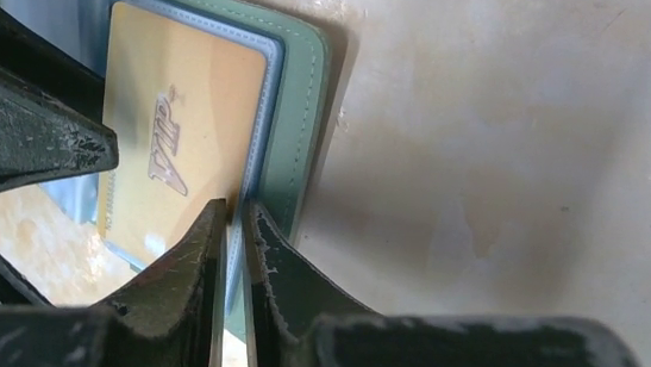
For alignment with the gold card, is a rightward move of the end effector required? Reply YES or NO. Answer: NO
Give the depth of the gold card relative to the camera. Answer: The camera is separated from the gold card by 14.7 cm.
